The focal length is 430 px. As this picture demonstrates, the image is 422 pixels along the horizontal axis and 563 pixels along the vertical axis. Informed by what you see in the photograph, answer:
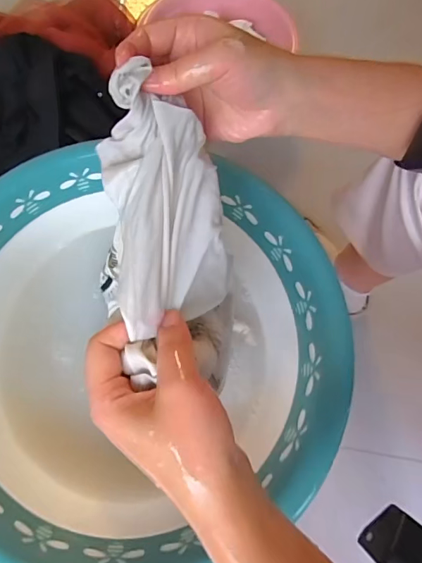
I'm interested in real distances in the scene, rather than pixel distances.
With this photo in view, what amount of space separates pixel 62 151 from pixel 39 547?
1.082 ft

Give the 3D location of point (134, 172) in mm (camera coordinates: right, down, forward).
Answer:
(-49, -70, 266)

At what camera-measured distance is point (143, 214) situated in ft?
0.852

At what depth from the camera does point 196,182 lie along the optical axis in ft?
0.889

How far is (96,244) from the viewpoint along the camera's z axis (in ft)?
1.600

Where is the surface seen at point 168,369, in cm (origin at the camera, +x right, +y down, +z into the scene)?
(-2.3, 4.6, 23.4)

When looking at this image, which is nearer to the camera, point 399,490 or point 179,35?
point 179,35

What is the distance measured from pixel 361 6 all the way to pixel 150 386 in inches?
50.59

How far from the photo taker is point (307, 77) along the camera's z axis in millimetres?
274

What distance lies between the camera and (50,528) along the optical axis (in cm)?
34.7

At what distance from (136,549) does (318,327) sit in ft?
0.750

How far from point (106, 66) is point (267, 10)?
402mm

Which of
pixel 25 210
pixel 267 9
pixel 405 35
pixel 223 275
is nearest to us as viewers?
pixel 223 275

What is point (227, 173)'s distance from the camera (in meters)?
0.417

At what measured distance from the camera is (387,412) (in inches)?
30.67

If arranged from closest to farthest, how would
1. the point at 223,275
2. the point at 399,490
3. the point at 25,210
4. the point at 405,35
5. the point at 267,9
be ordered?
the point at 223,275 → the point at 25,210 → the point at 399,490 → the point at 267,9 → the point at 405,35

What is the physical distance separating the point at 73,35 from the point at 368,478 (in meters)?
0.856

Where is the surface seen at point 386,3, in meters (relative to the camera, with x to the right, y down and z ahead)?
(0.467, -0.750, 1.153)

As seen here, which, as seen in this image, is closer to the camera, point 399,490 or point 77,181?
point 77,181

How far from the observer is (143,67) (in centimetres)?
24.7

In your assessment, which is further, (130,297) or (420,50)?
(420,50)

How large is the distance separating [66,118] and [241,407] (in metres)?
0.499

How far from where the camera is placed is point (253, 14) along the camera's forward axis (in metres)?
0.874
